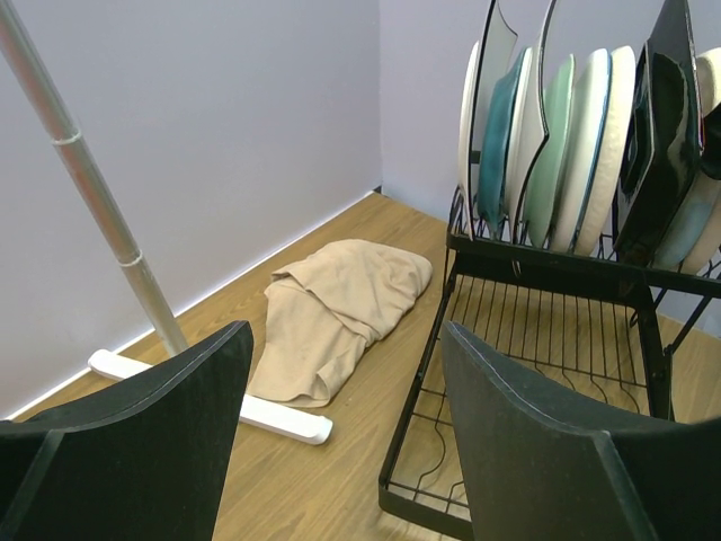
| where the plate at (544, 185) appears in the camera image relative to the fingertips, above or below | Above. |
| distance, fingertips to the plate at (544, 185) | 0.305m. |
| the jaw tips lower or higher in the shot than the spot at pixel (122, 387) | Higher. |
